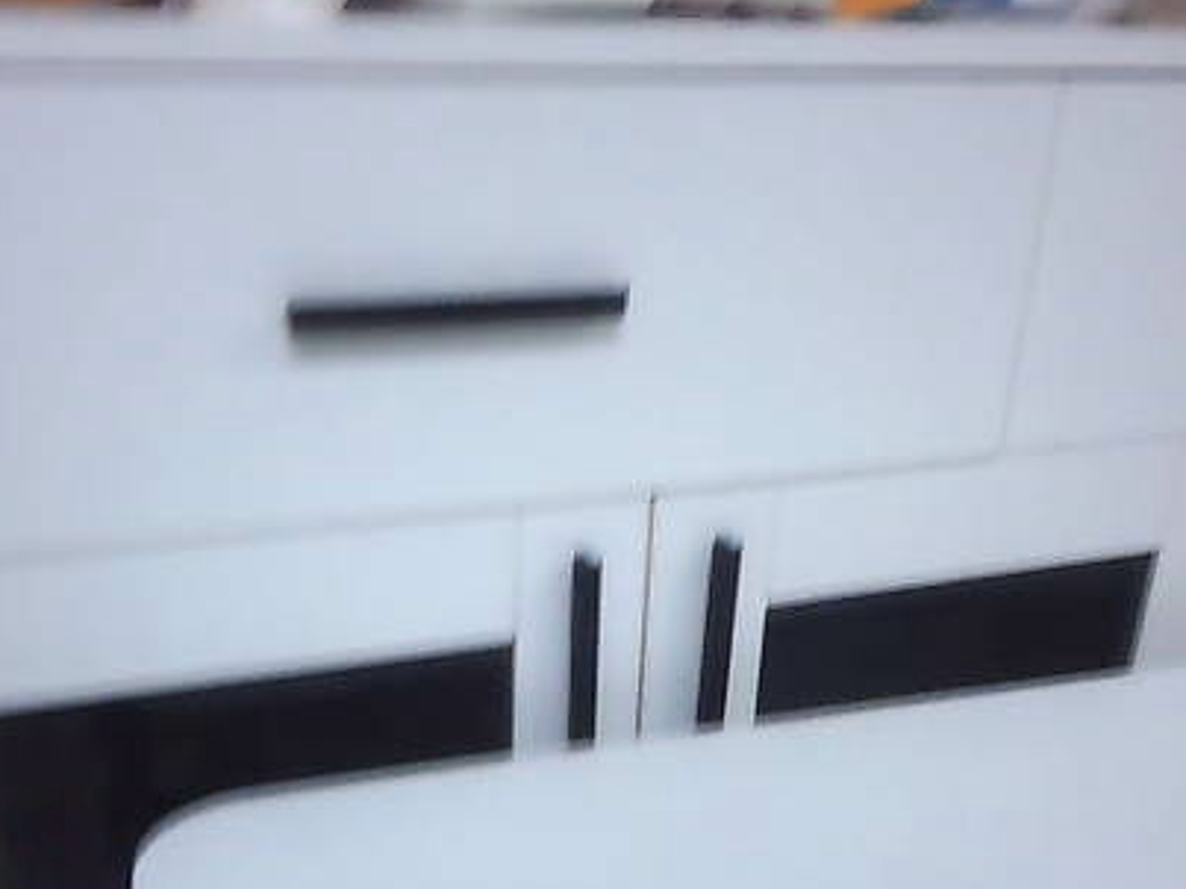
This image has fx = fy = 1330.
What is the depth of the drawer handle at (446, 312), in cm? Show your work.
Actual span ≈ 14.6 cm
Edge pixels: (290, 319), (625, 305)
Span in the image = √((625 − 290)² + (319 − 305)²) = 335 px
Depth = focal length × actual span ÷ span in the image = 1330 × 14.6 ÷ 335 = 58.0 cm
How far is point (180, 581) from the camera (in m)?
0.582
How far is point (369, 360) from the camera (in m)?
0.571
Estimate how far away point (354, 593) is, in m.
0.613
